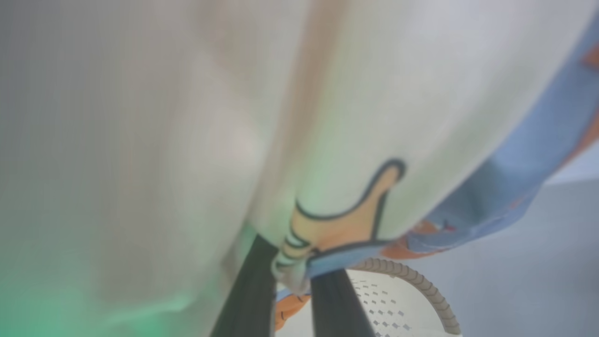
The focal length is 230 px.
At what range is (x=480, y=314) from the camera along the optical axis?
344 mm

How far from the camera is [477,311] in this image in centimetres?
34.5
